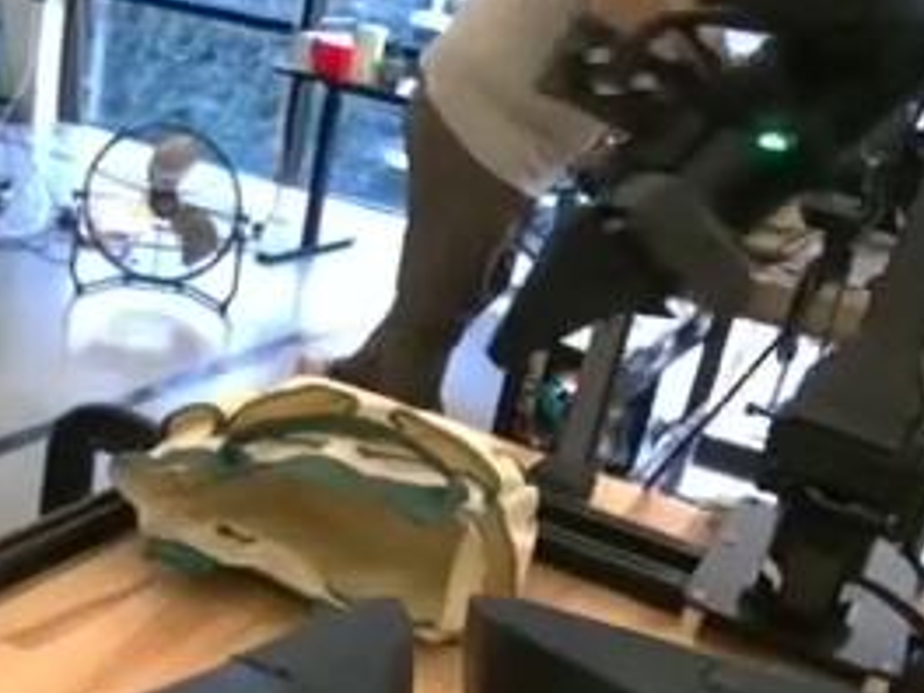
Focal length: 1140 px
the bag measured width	112 millimetres
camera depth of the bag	595 millimetres
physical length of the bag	211 millimetres
